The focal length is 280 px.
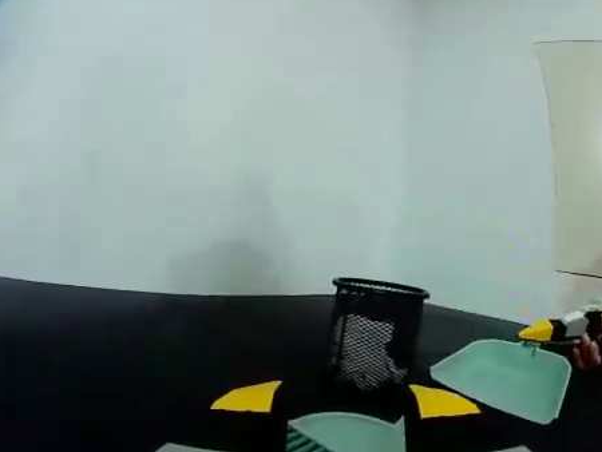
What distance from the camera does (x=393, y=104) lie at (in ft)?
2.884

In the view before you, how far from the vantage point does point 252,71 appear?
591mm

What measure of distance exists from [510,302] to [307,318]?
1.764 ft

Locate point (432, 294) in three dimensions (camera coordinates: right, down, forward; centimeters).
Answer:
(39.4, 20.4, 76.7)

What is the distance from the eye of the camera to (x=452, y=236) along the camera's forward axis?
2.425ft

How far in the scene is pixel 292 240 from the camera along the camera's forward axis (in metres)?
0.678

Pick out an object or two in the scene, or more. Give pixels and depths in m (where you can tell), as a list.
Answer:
- black mesh cup (377,329)
- white wall (204,102): 0.535 m
- black tabletop (110,356): 0.200 m
- green dustpan (505,376): 0.228 m

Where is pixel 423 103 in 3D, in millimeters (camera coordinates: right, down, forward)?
(413, -447, 871)

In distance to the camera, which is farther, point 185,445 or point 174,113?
point 174,113

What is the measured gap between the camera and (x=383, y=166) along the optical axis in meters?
0.853

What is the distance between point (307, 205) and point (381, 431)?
0.584m

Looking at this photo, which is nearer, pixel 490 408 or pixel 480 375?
pixel 490 408

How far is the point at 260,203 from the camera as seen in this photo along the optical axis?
627mm

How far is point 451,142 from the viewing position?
30.30 inches

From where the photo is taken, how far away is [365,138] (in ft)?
2.652

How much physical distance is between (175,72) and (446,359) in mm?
693

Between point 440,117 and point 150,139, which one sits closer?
point 150,139

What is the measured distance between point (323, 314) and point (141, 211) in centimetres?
40.1
